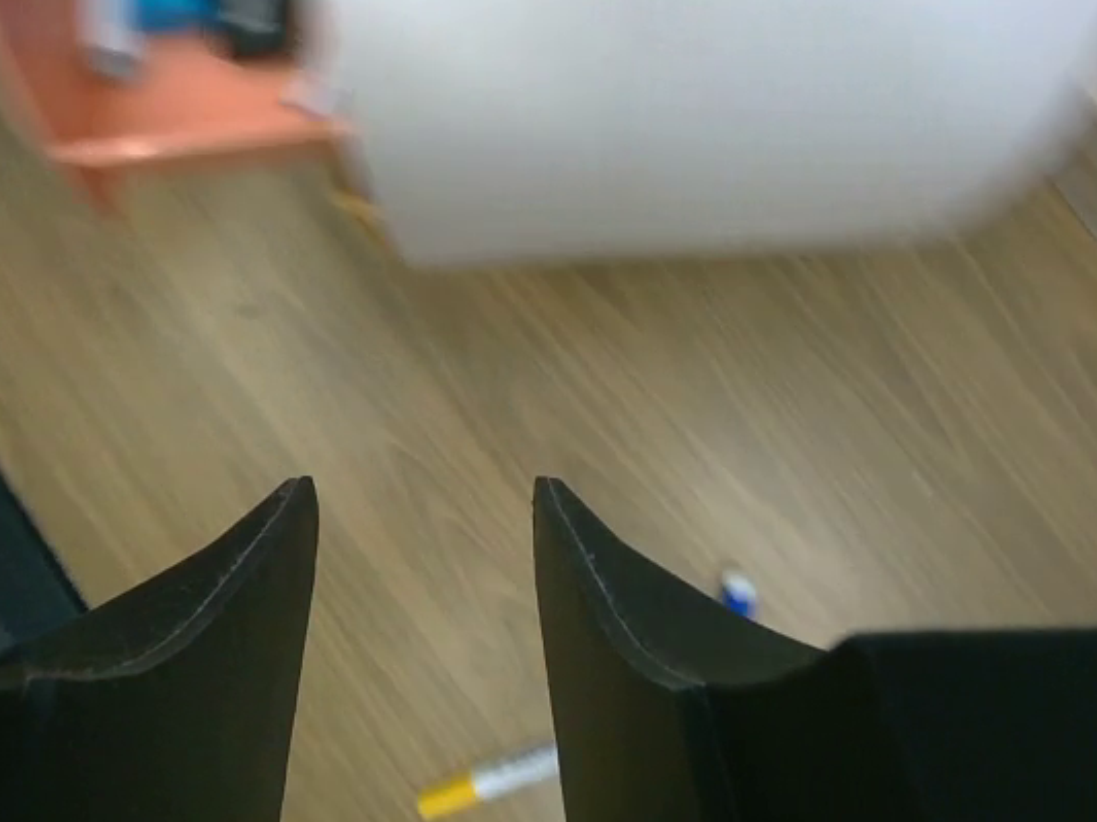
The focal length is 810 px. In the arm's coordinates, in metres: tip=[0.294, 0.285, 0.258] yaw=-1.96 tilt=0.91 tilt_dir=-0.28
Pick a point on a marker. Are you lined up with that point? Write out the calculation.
Marker: at (499, 777)
Spot straight below the gripper: (515, 445)
Gap right in the picture ≈ -0.010 m
Gap up in the picture ≈ -0.161 m
Picture right, in the arm's axes = (cos(yaw), sin(yaw)) = (cos(-1.96), sin(-1.96)) = (-0.379, -0.925)
Picture up, in the arm's axes = (-sin(yaw), cos(yaw)) = (0.925, -0.379)
Move = gap right × picture right + gap up × picture up = -0.010 × (-0.379, -0.925) + (-0.161) × (0.925, -0.379) = (-0.145, 0.070) m
New position = tip + move = (0.294, 0.285) + (-0.145, 0.070) = (0.149, 0.355) m
Distance to move = √((-0.145)² + 0.070²) = 0.161 m
Lined up (within 0.02 m)? 0.161 ≥ 0.02, so no
